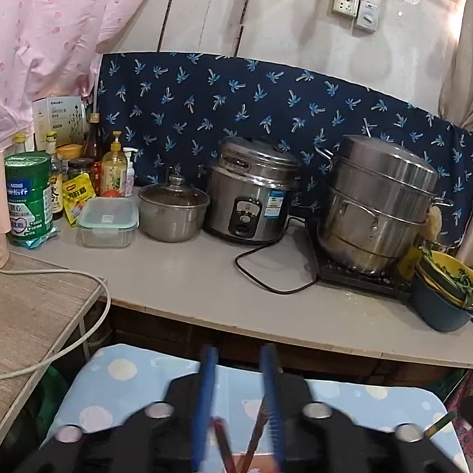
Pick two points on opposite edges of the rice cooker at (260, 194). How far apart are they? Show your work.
Actual size ≈ 22.4 cm
Edge pixels: (208, 181), (290, 202)
Size in pixels = sqrt((290 - 208)^2 + (202 - 181)^2) = 85 px
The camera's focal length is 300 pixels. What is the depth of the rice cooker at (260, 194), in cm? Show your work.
Depth = focal length * actual size / size in pixels = 300 * 22.4 / 85 = 79.1 cm
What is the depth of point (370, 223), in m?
0.65
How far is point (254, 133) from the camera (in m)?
0.92
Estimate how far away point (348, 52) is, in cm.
82.3
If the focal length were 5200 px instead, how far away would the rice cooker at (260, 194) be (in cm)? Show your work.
Depth = focal length * actual size / size in pixels = 5200 * 22.4 / 85 = 1370.4 cm
